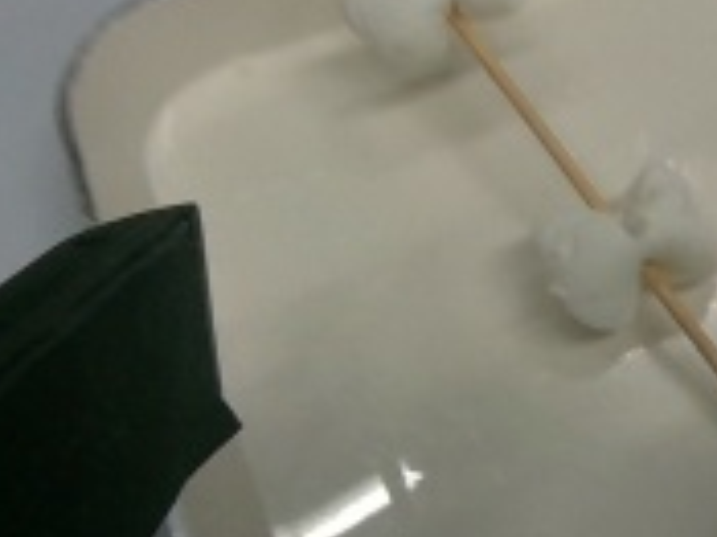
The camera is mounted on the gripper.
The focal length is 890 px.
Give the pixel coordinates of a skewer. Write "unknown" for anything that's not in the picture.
(571, 166)
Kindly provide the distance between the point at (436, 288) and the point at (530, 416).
2.8 centimetres
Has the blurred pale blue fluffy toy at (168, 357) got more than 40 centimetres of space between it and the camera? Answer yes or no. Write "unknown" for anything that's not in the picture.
unknown
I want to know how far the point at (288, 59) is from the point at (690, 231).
9.0 centimetres
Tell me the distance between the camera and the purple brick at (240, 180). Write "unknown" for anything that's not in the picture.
unknown
